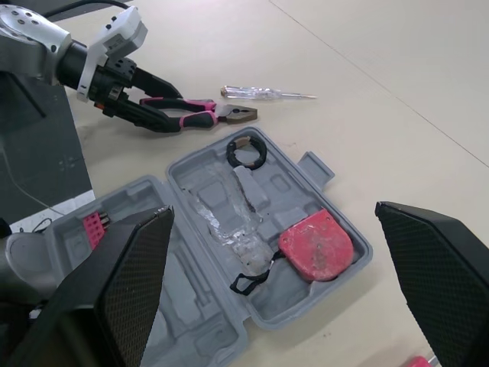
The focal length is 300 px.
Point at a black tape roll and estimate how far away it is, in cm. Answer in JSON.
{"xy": [245, 141], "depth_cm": 34.0}
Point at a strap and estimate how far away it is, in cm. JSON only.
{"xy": [257, 279], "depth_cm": 24.7}
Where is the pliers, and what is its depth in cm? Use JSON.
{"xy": [208, 114], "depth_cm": 36.8}
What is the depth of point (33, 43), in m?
0.291
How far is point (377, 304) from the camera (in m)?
0.238
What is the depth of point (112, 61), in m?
0.320
